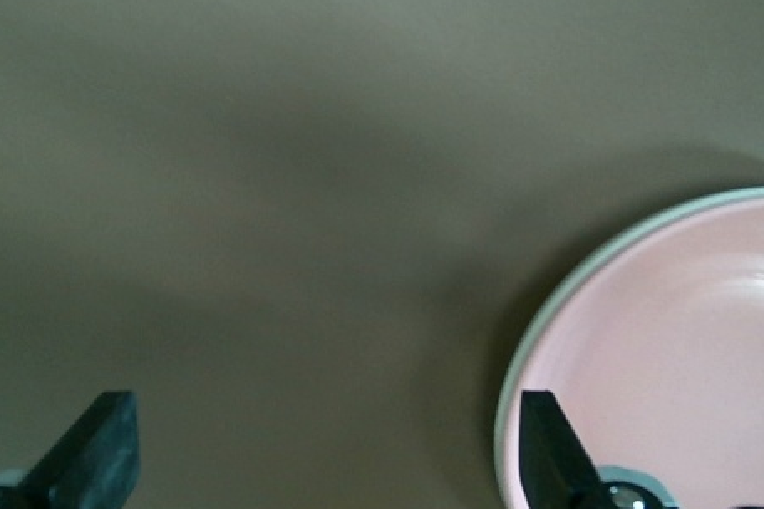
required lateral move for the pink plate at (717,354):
Right.
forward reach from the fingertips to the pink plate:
10.4 cm.
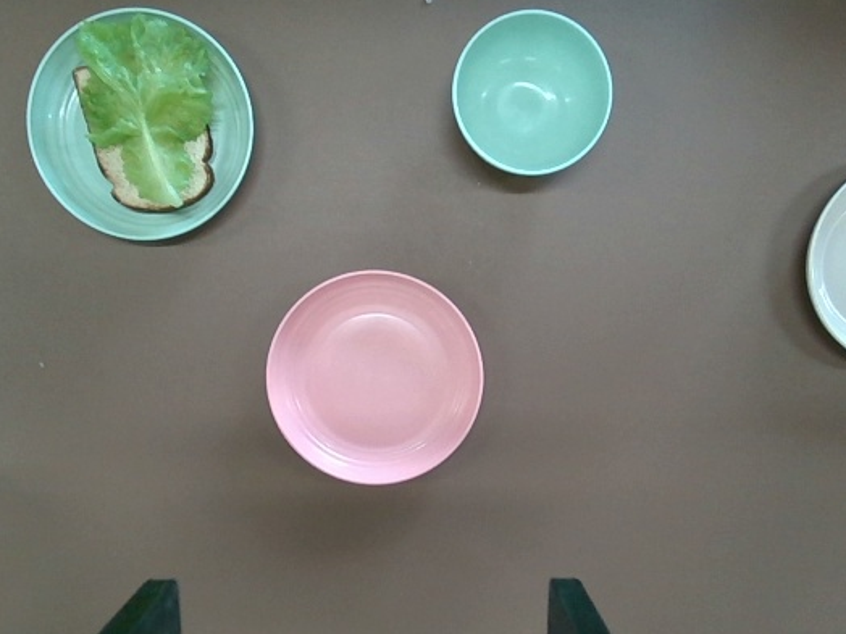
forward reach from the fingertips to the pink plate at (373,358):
43.4 cm.
